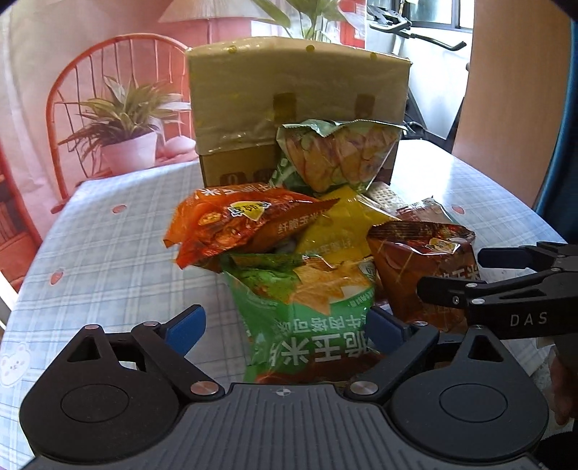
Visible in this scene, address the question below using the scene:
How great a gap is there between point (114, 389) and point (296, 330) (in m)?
0.112

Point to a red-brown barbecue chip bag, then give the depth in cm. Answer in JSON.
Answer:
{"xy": [422, 268], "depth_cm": 17.7}

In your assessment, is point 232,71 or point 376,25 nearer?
point 232,71

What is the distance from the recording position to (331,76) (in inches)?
11.06

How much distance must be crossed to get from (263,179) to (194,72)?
0.170 meters

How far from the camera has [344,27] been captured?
0.583m

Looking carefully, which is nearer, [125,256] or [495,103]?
[125,256]

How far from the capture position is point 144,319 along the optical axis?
0.234 meters

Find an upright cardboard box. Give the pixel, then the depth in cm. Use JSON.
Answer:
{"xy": [299, 90], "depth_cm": 28.7}

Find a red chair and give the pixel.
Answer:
[72,94]

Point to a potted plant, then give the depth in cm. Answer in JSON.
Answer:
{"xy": [126, 145], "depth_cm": 51.3}

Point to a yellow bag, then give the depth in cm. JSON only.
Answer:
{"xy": [335, 224], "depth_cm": 23.2}

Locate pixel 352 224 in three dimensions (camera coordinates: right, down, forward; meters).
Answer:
(0.060, -0.018, 0.231)

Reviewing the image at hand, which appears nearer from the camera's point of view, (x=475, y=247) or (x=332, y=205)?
(x=332, y=205)

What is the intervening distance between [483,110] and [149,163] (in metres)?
0.836

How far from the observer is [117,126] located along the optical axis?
0.478 meters

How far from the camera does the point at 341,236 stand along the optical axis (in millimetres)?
229

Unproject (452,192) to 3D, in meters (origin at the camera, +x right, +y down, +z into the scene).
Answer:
(0.310, -0.096, 0.420)

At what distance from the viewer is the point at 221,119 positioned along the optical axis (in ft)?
0.954

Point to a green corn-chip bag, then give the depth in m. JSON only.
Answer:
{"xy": [299, 318], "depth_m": 0.155}

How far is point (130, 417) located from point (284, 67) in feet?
1.080

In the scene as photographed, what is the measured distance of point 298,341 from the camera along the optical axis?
0.148 m

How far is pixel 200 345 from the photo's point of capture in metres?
0.218
